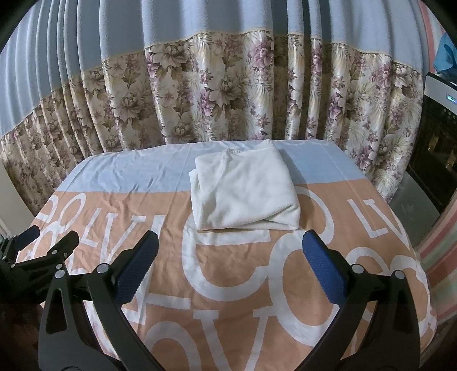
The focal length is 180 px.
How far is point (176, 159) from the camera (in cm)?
50.0
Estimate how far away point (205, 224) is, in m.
0.268
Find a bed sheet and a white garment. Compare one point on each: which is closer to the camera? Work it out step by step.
Bed sheet: pixel (224, 300), depth ≈ 20.2 cm
White garment: pixel (238, 188), depth ≈ 31.8 cm
Comparison: 20.2 < 31.8
Answer: bed sheet
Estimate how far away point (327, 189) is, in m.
0.365
